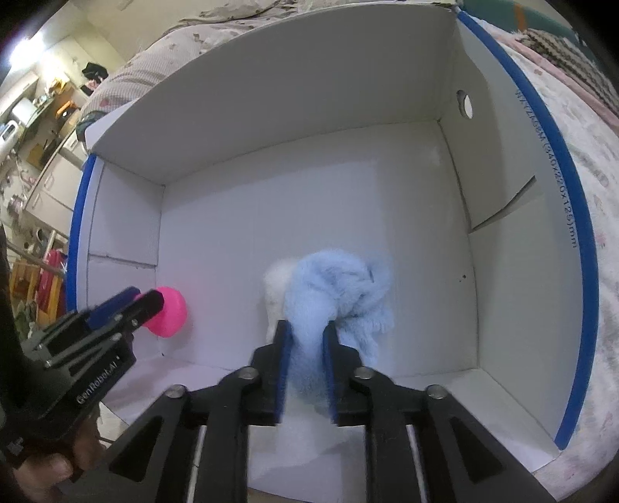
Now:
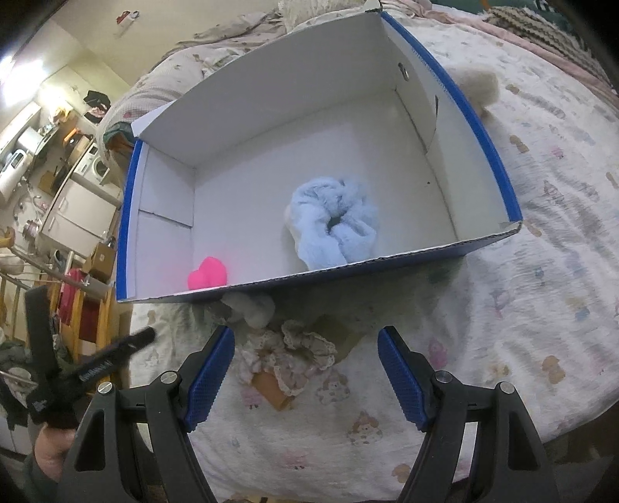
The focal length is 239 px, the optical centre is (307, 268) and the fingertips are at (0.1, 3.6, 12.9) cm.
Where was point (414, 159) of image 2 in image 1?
[454, 236]
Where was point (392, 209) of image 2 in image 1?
[413, 308]
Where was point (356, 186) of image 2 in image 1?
[387, 285]
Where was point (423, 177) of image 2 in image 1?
[460, 266]
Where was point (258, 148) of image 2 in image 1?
[243, 171]
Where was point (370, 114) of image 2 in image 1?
[403, 151]
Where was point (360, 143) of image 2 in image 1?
[385, 195]
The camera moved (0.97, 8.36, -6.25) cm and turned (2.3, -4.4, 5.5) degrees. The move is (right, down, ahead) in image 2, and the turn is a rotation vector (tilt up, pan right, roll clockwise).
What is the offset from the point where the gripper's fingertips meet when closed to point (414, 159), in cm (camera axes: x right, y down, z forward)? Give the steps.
Same point in image 1: (454, 236)
Lens distortion: too large to triangulate
Estimated depth ≈ 21.1 cm
Right of the camera ≈ 11.1 cm
Down from the camera ≈ -11.3 cm
From the fingertips = (right, down, depth) − fingertips = (11.1, -11.3, 21.1) − (0.1, 3.6, 12.9) = (11.0, -14.9, 8.2) cm
Is that point where the fingertips would close? no
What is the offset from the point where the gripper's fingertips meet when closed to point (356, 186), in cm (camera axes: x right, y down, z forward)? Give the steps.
Same point in image 1: (387, 285)
Lens distortion: small
Without the rotation = (387, 285) rotated by (-2.3, 4.4, -5.5) degrees = (410, 286)
Disparity in y = 286 − 186 = 100 px
Pixels from centre = 286 − 268 = 18 px
Depth = (focal length × move down − pixels from centre × move ahead) ÷ disparity = (239 × 8.36 − 18 × (-6.25)) ÷ 100 = (1998.04 − (-112.5)) ÷ 100 = 2110.54 ÷ 100 = 21.1 cm
Right of the camera ≈ 4.6 cm
Down from the camera ≈ -7.7 cm
From the fingertips = (right, down, depth) − fingertips = (4.6, -7.7, 21.1) − (0.1, 3.6, 12.9) = (4.5, -11.3, 8.2) cm
Is that point where the fingertips would close? no
